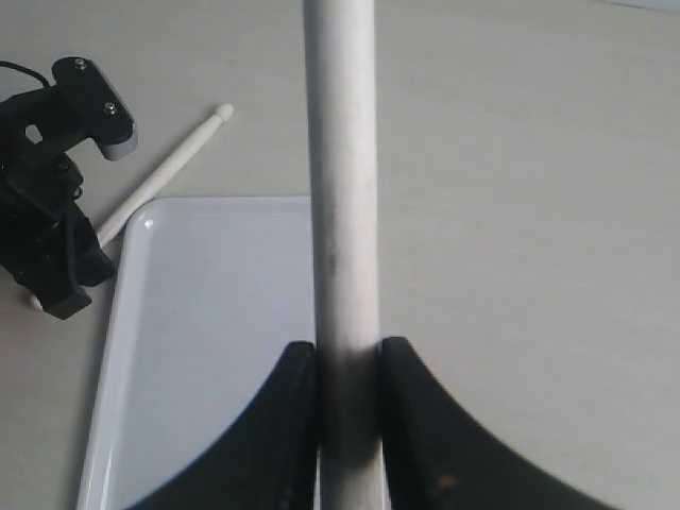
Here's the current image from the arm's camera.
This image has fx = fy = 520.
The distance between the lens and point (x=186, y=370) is 0.387m.
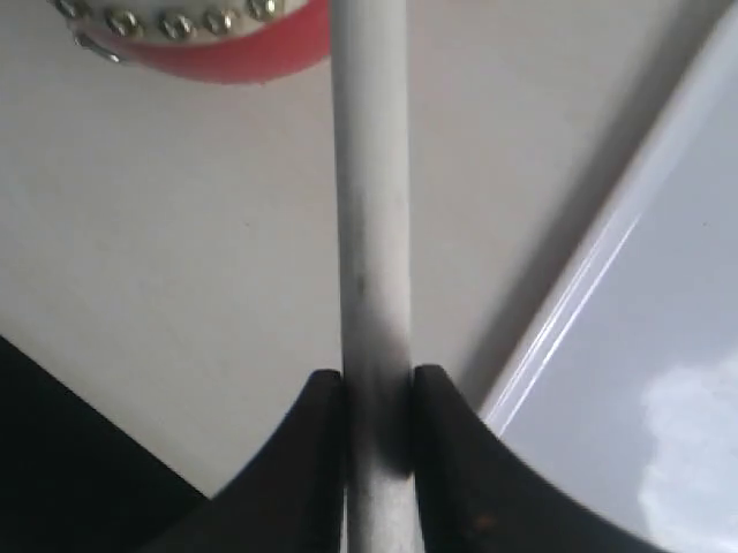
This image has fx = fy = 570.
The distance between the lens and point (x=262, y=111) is 0.253m.
